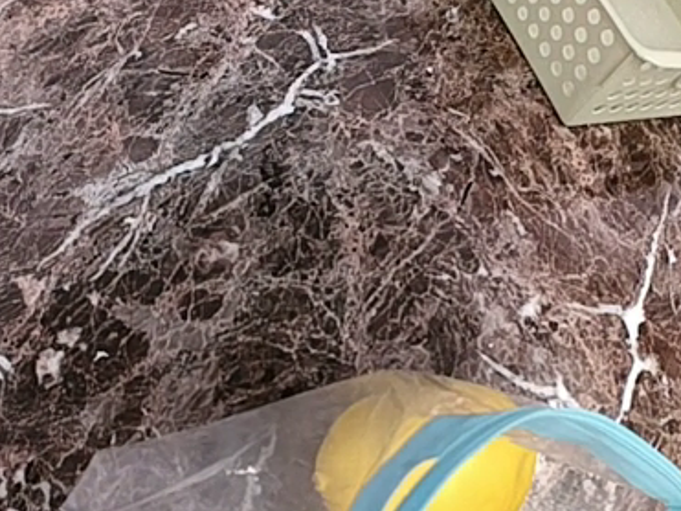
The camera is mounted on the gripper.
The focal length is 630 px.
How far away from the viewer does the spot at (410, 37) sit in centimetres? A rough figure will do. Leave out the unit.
36
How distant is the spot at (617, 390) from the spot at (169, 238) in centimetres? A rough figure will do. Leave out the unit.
23
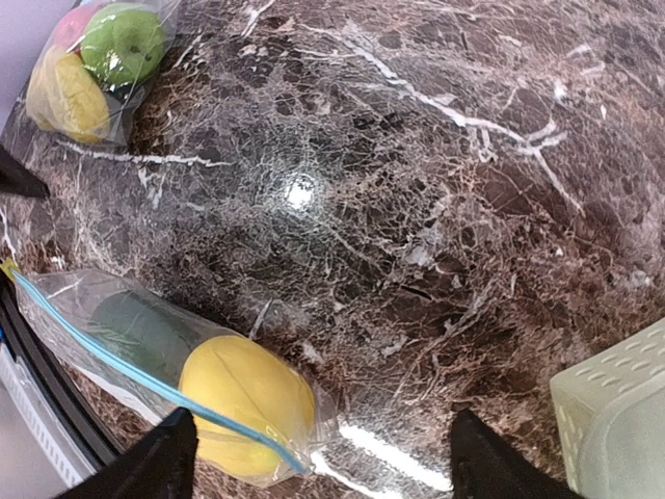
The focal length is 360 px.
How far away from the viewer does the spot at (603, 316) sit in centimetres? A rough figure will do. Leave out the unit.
15
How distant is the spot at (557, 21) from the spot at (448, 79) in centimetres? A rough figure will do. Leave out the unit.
10
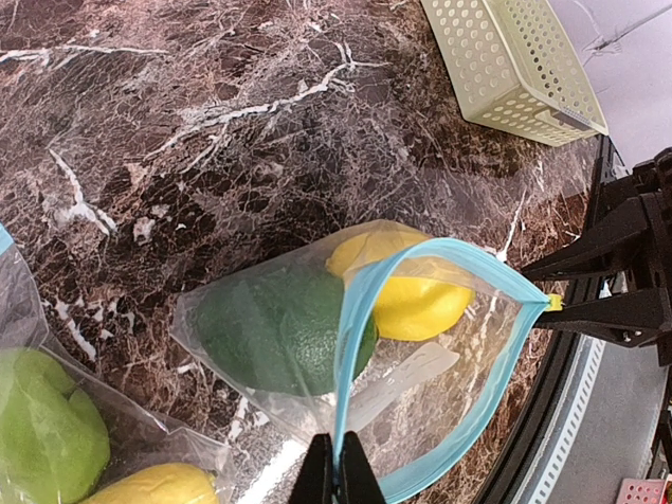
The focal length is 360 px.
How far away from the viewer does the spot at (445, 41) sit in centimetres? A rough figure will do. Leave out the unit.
33
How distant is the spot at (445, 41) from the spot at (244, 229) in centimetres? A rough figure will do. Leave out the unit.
30
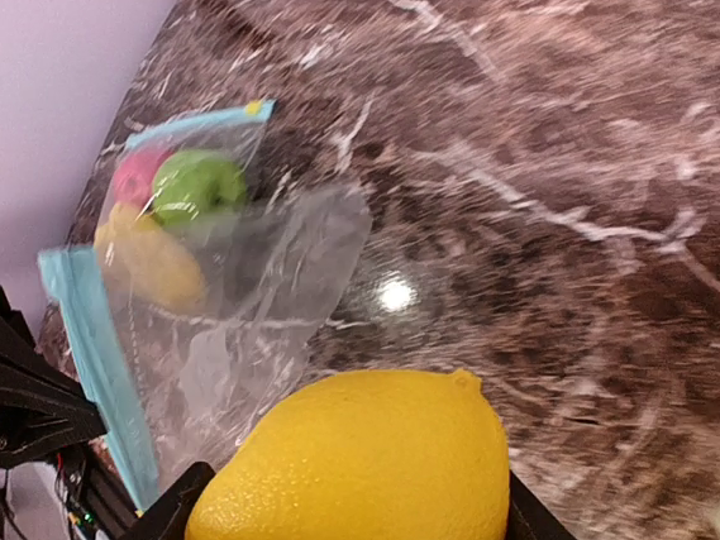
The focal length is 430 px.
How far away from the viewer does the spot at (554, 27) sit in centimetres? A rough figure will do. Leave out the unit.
26
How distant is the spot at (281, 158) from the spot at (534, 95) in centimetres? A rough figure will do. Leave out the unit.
21
